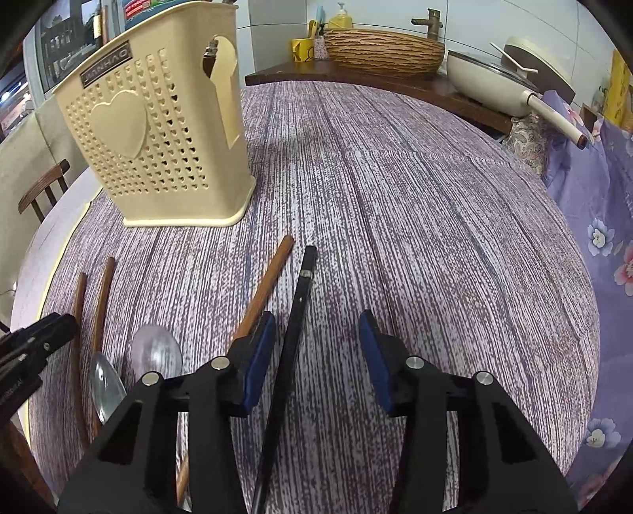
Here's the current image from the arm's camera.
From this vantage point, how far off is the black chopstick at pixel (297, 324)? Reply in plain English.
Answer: Relative to the camera, the black chopstick at pixel (297, 324) sits at a depth of 0.124 m.
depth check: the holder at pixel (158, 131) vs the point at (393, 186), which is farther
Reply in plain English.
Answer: Between the holder at pixel (158, 131) and the point at (393, 186), the greater distance from the camera belongs to the point at (393, 186).
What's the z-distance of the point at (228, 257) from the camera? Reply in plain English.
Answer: Measured from the camera, the point at (228, 257) is 0.156 m away.
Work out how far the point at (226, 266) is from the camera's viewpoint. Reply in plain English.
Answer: The z-distance from the camera to the point at (226, 266) is 0.151 m.
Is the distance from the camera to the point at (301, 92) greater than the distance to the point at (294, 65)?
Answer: nope
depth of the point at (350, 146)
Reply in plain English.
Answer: The distance between the lens and the point at (350, 146) is 0.242 m.
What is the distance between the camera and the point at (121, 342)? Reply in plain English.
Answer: Relative to the camera, the point at (121, 342) sits at a depth of 0.115 m.
